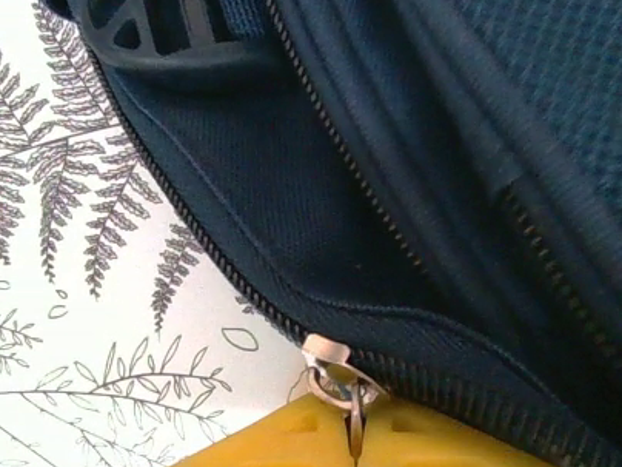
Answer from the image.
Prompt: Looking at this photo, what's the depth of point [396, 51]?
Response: 8.1 centimetres

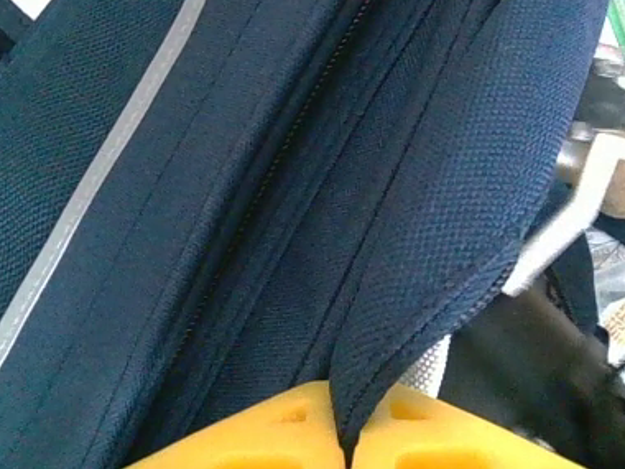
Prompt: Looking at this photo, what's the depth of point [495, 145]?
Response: 8.8 centimetres

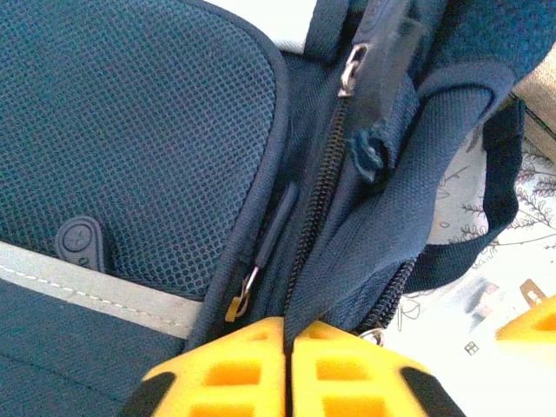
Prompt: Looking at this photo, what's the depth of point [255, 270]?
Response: 9.6 centimetres

